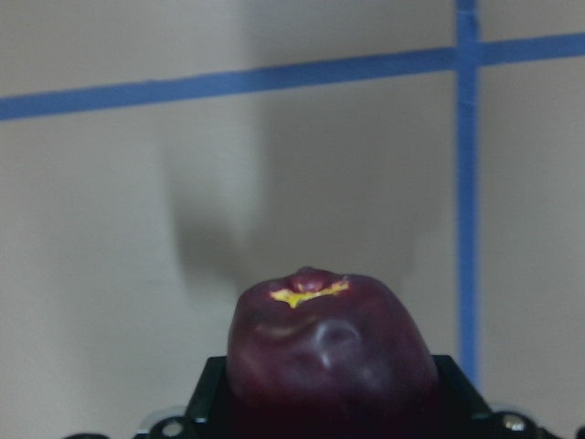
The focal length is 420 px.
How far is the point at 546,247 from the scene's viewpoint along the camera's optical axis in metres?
0.214

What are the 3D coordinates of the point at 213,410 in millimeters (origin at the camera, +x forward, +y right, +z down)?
(121, -23, 54)

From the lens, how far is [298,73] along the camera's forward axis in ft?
0.632

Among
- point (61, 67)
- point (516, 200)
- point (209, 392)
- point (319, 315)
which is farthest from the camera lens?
point (516, 200)

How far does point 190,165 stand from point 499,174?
0.485ft

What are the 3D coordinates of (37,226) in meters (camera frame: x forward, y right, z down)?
(0.200, -0.121, 0.002)

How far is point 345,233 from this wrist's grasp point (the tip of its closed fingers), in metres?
0.071

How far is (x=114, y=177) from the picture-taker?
7.78 inches

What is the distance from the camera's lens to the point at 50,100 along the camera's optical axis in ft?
0.624

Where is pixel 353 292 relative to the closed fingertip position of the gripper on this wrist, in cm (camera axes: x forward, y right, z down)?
(0.2, 1.0, -3.0)

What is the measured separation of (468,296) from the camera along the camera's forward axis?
217mm

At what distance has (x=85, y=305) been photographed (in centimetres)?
20.8

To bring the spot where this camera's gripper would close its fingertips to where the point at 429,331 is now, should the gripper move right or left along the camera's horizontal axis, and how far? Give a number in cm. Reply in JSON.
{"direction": "right", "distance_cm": 5.7}

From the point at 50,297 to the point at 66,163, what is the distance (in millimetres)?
66

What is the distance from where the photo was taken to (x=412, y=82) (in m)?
0.195

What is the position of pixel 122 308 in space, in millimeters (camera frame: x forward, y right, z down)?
(209, -85, 43)

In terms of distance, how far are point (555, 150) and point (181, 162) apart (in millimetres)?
179

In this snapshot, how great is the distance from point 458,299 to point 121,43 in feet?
0.662

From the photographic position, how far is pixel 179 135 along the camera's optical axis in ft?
0.640

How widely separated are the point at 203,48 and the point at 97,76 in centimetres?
4.9

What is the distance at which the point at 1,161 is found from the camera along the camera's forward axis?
0.636ft

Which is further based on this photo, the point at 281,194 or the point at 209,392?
the point at 281,194

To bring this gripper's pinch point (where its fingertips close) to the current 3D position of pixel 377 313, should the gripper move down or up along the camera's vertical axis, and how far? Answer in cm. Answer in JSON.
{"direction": "up", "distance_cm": 2.3}

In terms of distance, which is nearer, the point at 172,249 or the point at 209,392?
the point at 209,392

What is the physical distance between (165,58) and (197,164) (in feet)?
0.158

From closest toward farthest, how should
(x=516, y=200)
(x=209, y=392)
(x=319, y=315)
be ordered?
(x=209, y=392)
(x=319, y=315)
(x=516, y=200)
